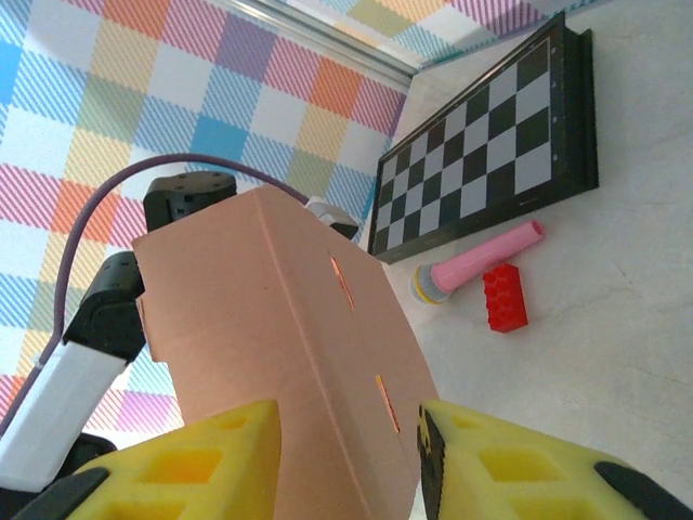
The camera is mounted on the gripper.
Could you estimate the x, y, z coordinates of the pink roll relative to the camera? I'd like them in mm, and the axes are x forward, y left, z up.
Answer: [485, -125, -14]
